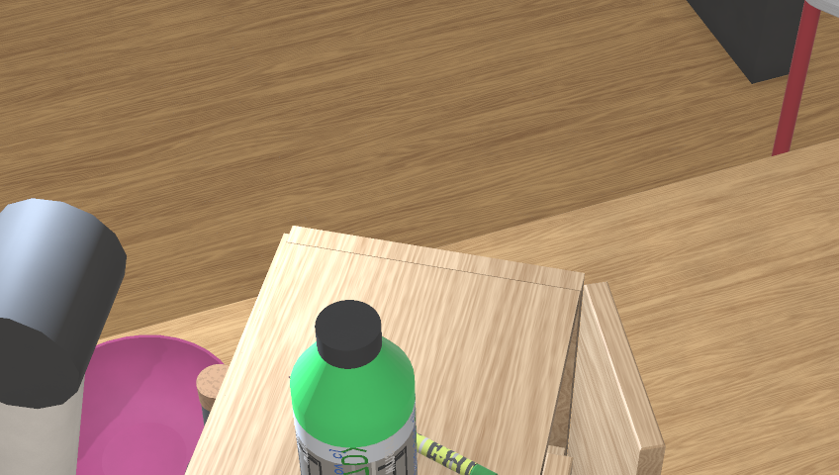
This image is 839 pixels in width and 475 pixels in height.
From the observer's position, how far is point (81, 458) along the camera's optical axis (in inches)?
53.50

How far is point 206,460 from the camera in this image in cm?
78.7

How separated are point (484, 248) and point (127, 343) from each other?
380mm

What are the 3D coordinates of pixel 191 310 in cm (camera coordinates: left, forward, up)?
(37.9, 249.1, -12.1)

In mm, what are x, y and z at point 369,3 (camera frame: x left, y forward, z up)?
(102, 3048, 475)

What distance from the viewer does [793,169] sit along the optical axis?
161.3cm

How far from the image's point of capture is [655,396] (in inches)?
55.42

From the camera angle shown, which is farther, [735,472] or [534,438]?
[735,472]

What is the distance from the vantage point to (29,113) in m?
2.834

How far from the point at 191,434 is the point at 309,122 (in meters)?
1.480

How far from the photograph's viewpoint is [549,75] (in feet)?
9.467

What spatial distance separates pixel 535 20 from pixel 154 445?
1809mm

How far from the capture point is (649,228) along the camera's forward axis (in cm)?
155.7

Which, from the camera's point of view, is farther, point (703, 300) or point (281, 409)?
point (703, 300)

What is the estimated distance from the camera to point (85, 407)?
1.383 meters

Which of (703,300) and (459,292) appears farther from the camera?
(703,300)

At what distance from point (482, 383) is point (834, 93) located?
218.2 centimetres
